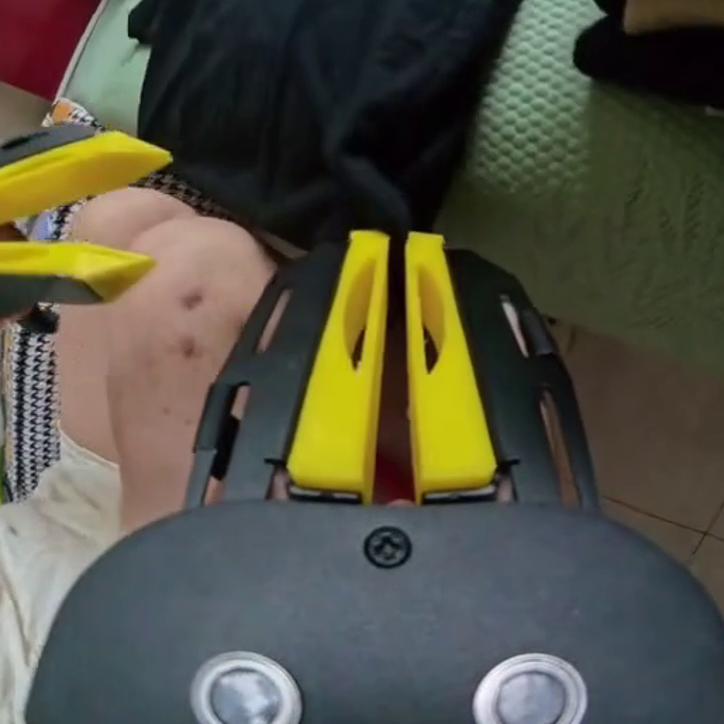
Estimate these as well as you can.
[INFO] the spot at 78,31 / the spot at 716,159 distance (cm): 123.6
[INFO] Euclidean the spot at 519,517–the spot at 442,465 (cm): 1.7
[INFO] closer one (the spot at 519,517, the spot at 78,31): spot at 519,517
[INFO] the spot at 716,159 depth value (cm): 8.6
[INFO] estimated depth of the spot at 442,465 (cm): 6.9
